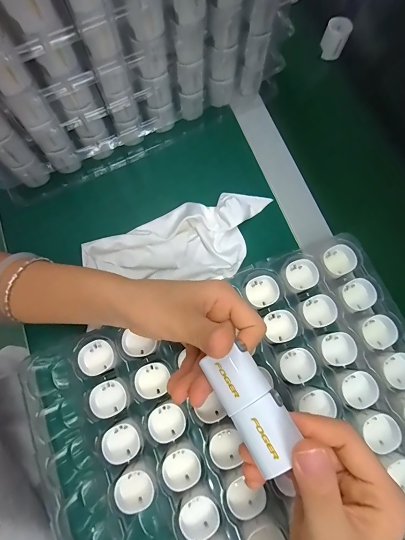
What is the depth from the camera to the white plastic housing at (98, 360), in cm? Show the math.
Opposite edges: (77, 357), (114, 357)
Physical size across the line of sight ≈ 3.4 cm
Size in pixels = 114 − 77 = 37 px
Focal length ≈ 300 px
Distance = focal length × physical size / size in pixels = 300 × 3.4 / 37 = 27.6 cm
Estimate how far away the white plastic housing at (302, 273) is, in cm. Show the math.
Opposite edges: (285, 275), (319, 275)
Physical size across the line of sight ≈ 3.3 cm
Size in pixels = 319 − 285 = 34 px
Distance = focal length × physical size / size in pixels = 300 × 3.3 / 34 = 29.1 cm
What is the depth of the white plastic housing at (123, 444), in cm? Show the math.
Opposite edges: (121, 423), (121, 465)
Physical size across the line of sight ≈ 3.5 cm
Size in pixels = 465 − 423 = 42 px
Distance = focal length × physical size / size in pixels = 300 × 3.5 / 42 = 25.0 cm
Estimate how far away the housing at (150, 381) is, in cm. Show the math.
Opposite edges: (152, 362), (152, 399)
Physical size across the line of sight ≈ 3.2 cm
Size in pixels = 399 − 362 = 37 px
Distance = focal length × physical size / size in pixels = 300 × 3.2 / 37 = 25.9 cm
